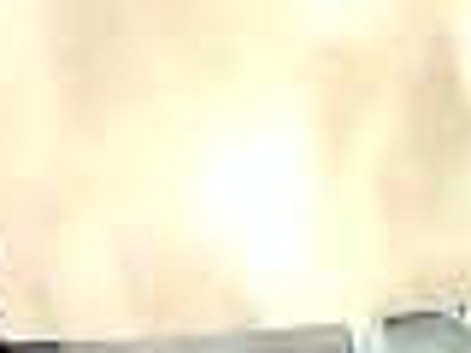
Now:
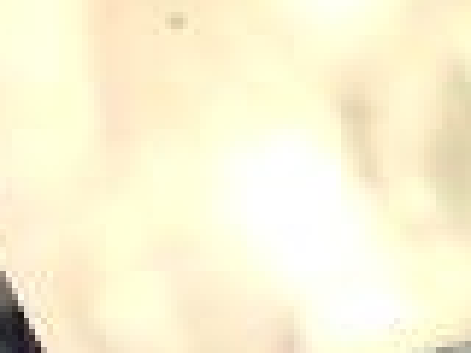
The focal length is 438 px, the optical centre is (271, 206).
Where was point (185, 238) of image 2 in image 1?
[138, 173]
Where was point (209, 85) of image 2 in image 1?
[183, 15]
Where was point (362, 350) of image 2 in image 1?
[307, 308]
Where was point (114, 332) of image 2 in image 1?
[57, 271]
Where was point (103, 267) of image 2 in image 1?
[50, 198]
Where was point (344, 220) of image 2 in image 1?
[303, 169]
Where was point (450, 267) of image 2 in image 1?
[406, 231]
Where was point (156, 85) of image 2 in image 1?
[129, 10]
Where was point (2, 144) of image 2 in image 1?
out of view
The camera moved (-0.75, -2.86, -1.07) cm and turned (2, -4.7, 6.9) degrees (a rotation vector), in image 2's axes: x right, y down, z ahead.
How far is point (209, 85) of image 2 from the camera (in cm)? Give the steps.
Match in image 1: (183, 15)
Lens distortion: too large to triangulate
Depth by eye ≈ 30.3 cm
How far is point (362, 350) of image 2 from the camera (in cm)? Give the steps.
Match in image 1: (307, 308)
Lens distortion: too large to triangulate
Depth by eye ≈ 33.0 cm
